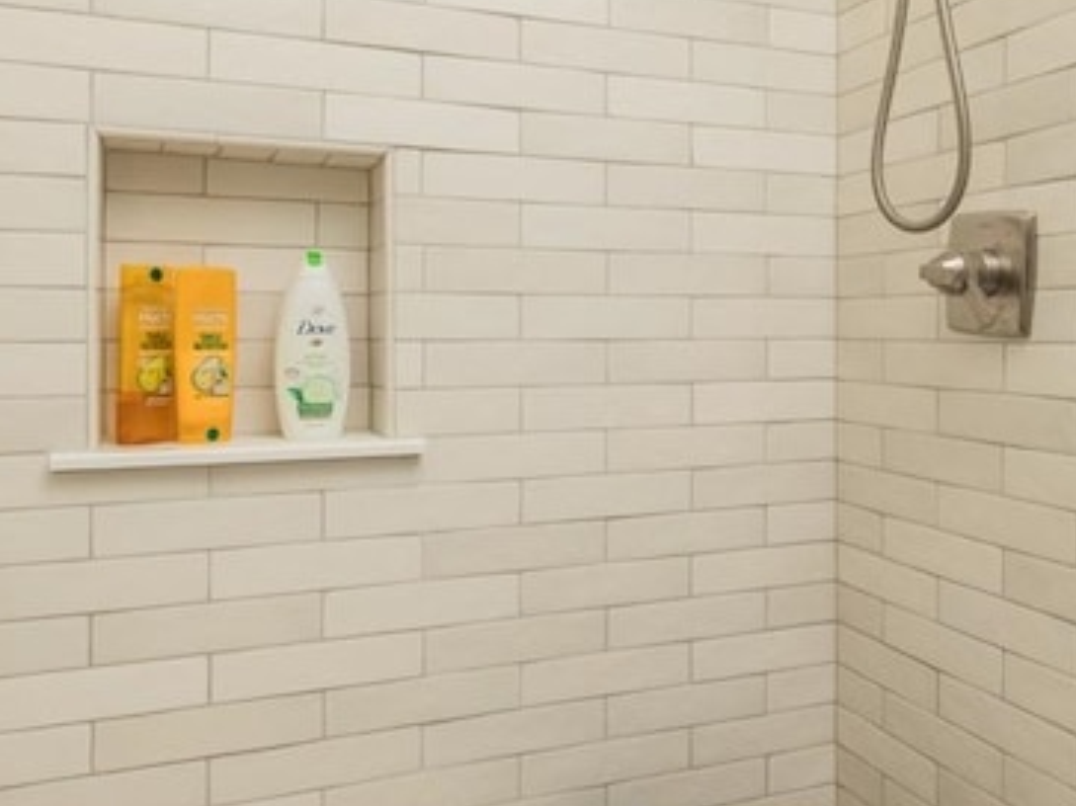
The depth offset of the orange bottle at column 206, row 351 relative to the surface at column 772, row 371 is -0.29 m.
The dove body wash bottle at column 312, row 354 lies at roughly 1.55 m from the camera.
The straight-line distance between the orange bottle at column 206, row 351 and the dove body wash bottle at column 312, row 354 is 0.12 m.
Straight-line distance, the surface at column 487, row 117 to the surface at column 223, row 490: 0.53 m.
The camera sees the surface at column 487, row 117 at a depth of 1.61 m.
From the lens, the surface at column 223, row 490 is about 1.49 m away.
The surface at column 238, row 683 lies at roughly 1.49 m from the camera.
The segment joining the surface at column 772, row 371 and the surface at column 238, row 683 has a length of 0.76 m.
